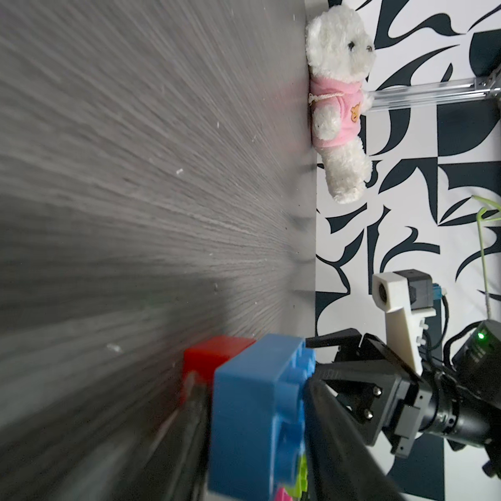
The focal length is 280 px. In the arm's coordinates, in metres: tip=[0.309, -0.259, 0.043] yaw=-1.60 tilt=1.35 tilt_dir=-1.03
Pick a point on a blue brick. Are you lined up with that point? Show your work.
Blue brick: at (254, 434)
Spot straight below the gripper: (184, 391)
Offset right in the image ≈ -0.023 m (as if seen from straight overhead; perspective puts the point's pixel right of the landing spot)
Offset up in the image ≈ 0.002 m
Image right, in the arm's axes = (cos(yaw), sin(yaw)) = (cos(-1.60), sin(-1.60)) = (-0.029, -1.000)
Image up, in the arm's axes = (-sin(yaw), cos(yaw)) = (1.000, -0.029)
Move = offset right * image right + offset up * image up = -0.023 * (-0.029, -1.000) + 0.002 * (1.000, -0.029) = (0.003, 0.023) m
Goal = tip + move = (0.309, -0.259) + (0.003, 0.023) = (0.312, -0.236) m
Distance to move = sqrt(0.003^2 + 0.023^2) = 0.023 m
Lined up (within 0.02 m)? 0.023 >= 0.02, so no
